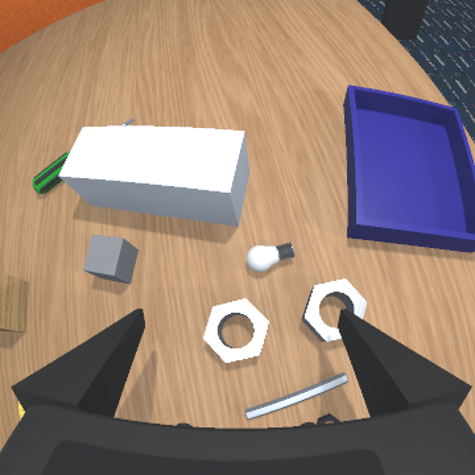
Operator: Measured only along the gripper's pointing direction, how far away from the fingertips is the block at (111,259), in centimeters?
Robot: About 5.6 centimetres
Operator: How far ahead, along the approach direction, is the tray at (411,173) from the gripper fingers, in centimeters?
Robot: About 10.6 centimetres
Operator: Distance and direction, both horizontal and vertical, from the gripper's aim to the block at (161,170), in centimeters?
Robot: Left: 5.4 centimetres, up: 7.2 centimetres
Operator: vertical offset, wrist-cam image, gripper line to the driver bit at (297,396)
Report lengths in centimeters.
Robot: Down: 6.8 centimetres
Operator: how much do we shift the wrist sideways to center the fingers on the driver bit at (297,396)
Report lengths in centimeters.
Robot: Right: 3.8 centimetres
Operator: Could you work out how far sideways the hand must move to line up with the nut at (214,330), in centimeters?
Robot: Left: 1.8 centimetres
Operator: remaining fingertip advance to the nut at (343,296), in centimeters?
Robot: About 3.9 centimetres
Operator: Lateral offset, tool tip to the nut at (343,296), in centimeters?
Robot: Right: 7.1 centimetres
